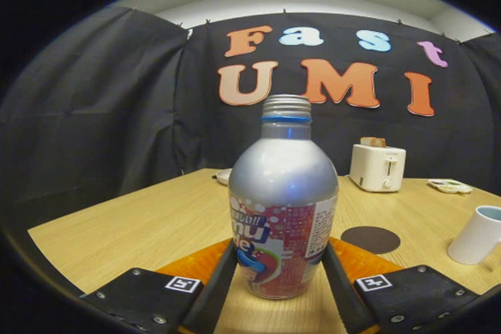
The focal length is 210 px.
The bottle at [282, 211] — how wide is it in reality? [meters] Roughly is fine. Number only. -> 0.06
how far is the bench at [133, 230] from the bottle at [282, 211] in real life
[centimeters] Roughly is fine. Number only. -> 27
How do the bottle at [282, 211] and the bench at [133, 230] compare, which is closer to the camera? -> bottle
